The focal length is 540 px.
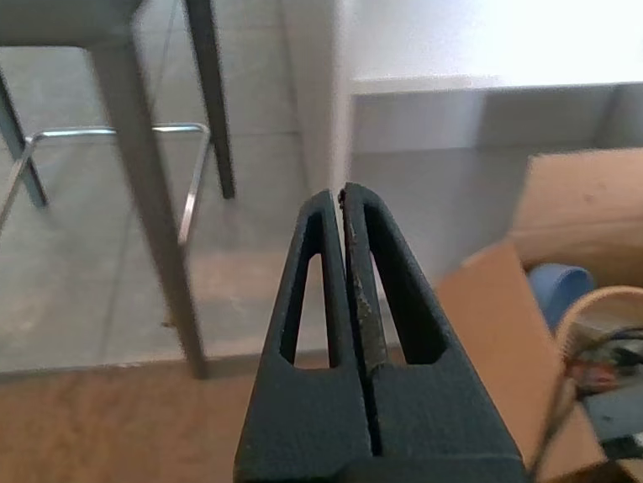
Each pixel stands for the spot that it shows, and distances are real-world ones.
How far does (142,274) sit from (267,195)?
11.68 inches

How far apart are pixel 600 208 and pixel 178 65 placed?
1178mm

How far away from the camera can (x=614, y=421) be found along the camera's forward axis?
22.15 inches

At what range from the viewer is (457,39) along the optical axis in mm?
588

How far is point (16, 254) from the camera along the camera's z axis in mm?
970

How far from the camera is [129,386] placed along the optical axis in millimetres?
793

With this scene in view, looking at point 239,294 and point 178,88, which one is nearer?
point 239,294

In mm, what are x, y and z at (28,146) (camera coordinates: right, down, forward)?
(-544, -176, 970)

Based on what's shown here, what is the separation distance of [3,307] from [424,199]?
734mm

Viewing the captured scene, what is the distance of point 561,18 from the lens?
2.056 ft

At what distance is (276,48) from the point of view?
1.54m

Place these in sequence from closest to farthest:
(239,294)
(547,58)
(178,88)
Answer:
(547,58) < (239,294) < (178,88)

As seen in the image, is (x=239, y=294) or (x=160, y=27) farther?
(x=160, y=27)

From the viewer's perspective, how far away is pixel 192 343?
29.18 inches

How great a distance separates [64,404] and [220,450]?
24.5 cm

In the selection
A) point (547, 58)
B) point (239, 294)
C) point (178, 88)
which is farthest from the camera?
point (178, 88)

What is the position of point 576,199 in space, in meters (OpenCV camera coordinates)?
(0.316, -0.052, 0.676)

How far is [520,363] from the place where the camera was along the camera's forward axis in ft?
2.00

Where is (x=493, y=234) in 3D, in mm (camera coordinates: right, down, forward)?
(269, -12, 852)

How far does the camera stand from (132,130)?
51.5 cm

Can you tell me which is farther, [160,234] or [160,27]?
[160,27]

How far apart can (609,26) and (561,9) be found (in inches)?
2.34

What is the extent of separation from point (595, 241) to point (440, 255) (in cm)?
21.0
